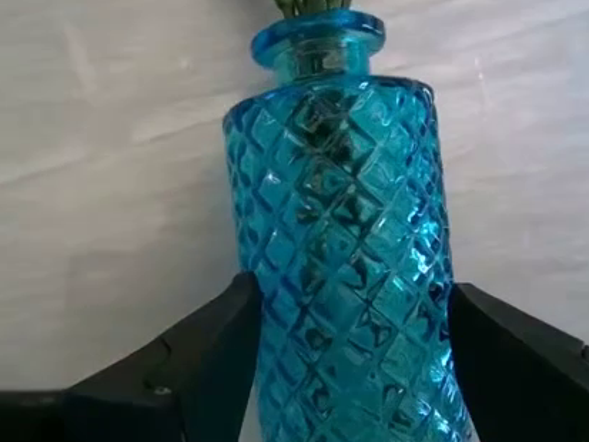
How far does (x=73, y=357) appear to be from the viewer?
4.77 inches

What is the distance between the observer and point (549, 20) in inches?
5.08

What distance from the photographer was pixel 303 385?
96mm

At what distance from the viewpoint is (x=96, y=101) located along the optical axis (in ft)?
0.384

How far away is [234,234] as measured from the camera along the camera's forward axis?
123 mm

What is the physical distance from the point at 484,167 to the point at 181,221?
0.279 ft

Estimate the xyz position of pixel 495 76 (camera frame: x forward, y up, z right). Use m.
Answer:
(0.128, 0.040, 0.056)

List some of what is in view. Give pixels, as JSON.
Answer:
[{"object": "blue diamond-patterned glass vase", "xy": [334, 247]}]

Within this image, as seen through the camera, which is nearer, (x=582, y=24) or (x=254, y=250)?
(x=254, y=250)

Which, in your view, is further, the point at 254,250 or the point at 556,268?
the point at 556,268

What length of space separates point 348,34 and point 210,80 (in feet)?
0.130

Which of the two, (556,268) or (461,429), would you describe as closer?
(461,429)

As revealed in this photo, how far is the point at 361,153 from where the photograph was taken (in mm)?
94

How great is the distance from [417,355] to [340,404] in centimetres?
1.9

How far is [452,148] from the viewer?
12.9 centimetres

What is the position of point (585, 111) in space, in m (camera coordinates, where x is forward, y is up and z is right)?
(0.132, 0.032, 0.084)

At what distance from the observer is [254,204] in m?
0.102
